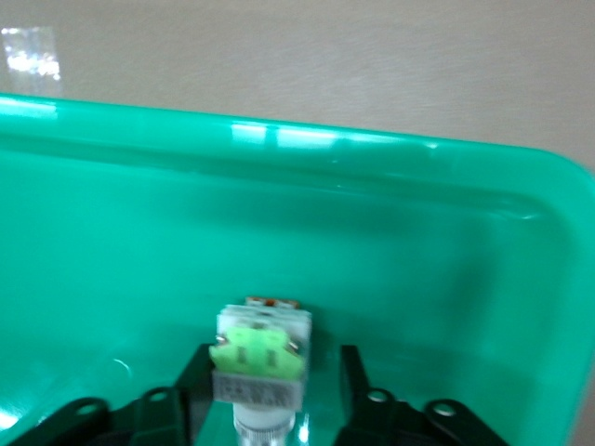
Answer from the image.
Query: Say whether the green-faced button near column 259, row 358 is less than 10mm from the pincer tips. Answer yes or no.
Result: No
